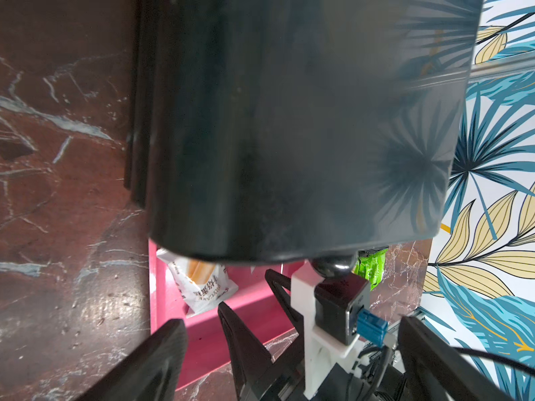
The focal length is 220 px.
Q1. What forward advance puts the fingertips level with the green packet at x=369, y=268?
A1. About 262 mm

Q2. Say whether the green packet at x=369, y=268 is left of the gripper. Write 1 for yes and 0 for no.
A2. 0

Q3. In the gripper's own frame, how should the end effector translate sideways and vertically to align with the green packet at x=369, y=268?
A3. Right 148 mm, down 212 mm

